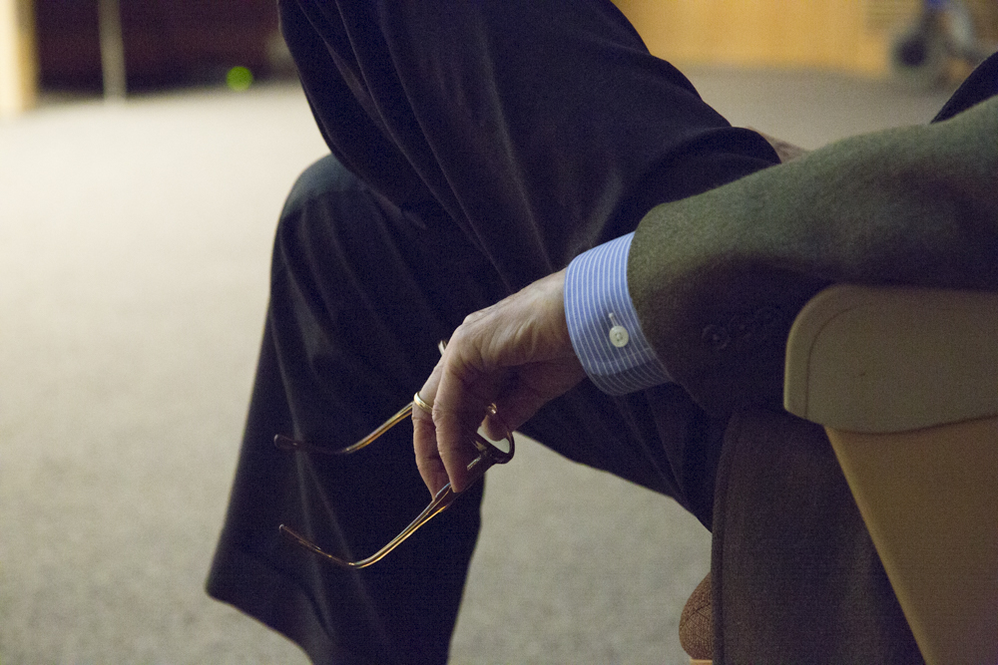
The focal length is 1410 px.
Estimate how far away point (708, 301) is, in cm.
70.3
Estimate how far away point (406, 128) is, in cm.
89.5
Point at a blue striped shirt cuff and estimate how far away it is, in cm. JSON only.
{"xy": [609, 321], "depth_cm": 74.9}
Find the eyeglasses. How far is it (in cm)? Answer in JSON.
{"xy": [435, 504], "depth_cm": 84.1}
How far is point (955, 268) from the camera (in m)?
0.667
